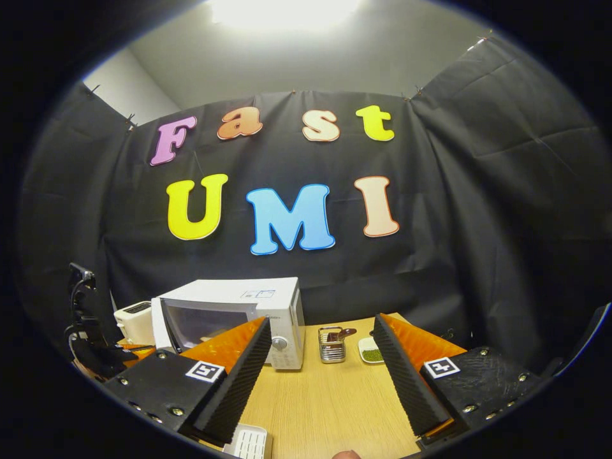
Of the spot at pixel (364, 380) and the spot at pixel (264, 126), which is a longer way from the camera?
the spot at pixel (264, 126)

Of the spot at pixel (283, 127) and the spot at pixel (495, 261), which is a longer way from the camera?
the spot at pixel (283, 127)

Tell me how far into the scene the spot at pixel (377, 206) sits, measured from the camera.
roughly 85.2 cm

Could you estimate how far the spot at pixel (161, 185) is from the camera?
roughly 82.0 cm

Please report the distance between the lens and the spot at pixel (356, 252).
roughly 82.7 cm

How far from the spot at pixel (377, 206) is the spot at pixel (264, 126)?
roughly 69.9 cm

